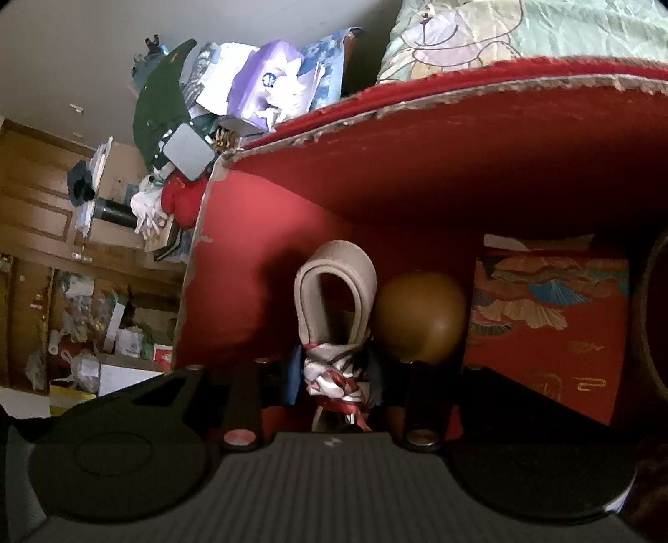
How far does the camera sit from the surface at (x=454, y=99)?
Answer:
Roughly 77 mm
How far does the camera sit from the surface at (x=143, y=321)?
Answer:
Roughly 1795 mm
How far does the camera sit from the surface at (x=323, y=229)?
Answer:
Roughly 235 mm
